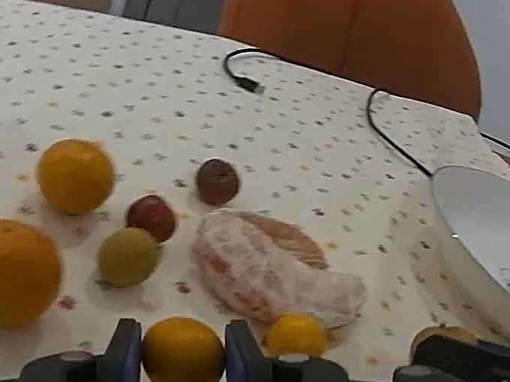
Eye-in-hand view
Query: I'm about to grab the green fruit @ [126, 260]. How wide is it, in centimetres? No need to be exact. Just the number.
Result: 3
